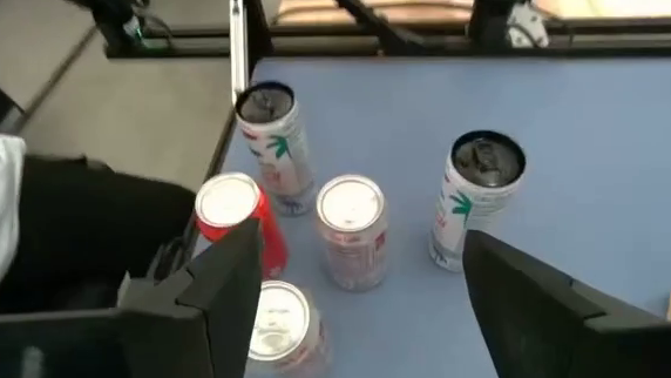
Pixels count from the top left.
which farther the spot at [641, 79] vs the spot at [108, 102]	spot at [108, 102]
the spot at [47, 13] vs the spot at [2, 116] closest	spot at [2, 116]
nearest to cam (the spot at [357, 113]|the spot at [568, 236])	spot at [568, 236]
depth at the spot at [556, 149] (inches)	18.3
true distance the spot at [568, 236] to the spot at [357, 113] (inches)	11.8
est. distance the spot at [2, 116] to the spot at [108, 102] (inches)	17.6
range the spot at [47, 13] to the spot at [641, 79] (inches)	120.2
